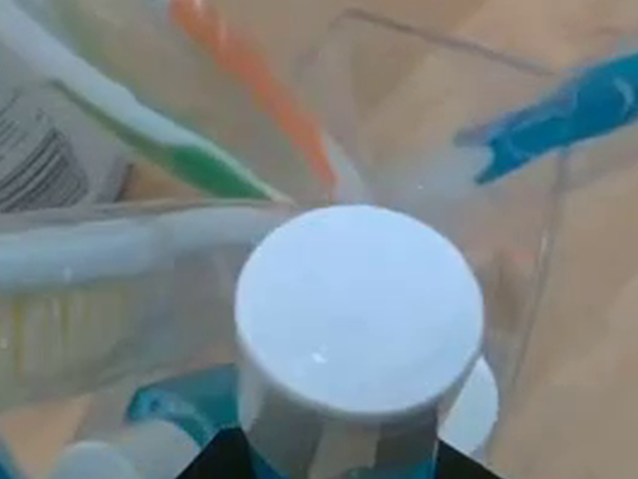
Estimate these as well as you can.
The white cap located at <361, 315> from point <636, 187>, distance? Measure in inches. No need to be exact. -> Estimated: 7 in.
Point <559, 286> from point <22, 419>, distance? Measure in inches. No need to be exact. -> Estimated: 6 in.
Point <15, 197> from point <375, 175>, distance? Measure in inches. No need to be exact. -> Estimated: 4 in.
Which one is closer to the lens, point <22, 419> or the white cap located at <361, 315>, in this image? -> Closer: the white cap located at <361, 315>
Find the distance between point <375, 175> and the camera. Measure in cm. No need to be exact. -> The depth is 24 cm.
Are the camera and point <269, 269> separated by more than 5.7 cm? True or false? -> True.
